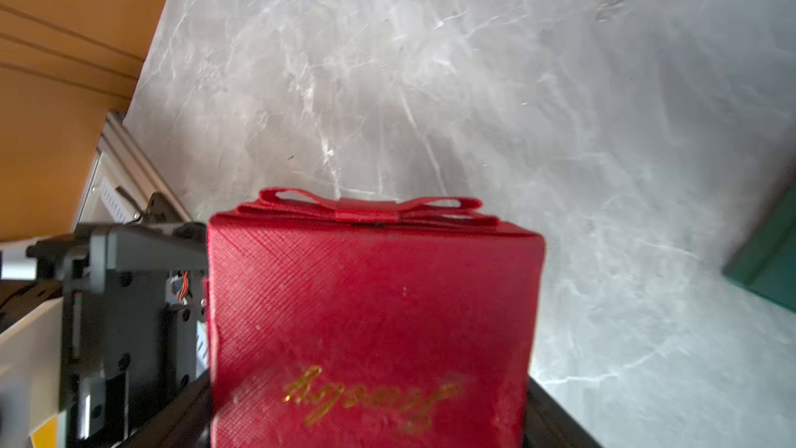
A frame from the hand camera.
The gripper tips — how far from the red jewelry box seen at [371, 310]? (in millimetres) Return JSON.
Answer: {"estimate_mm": 34}
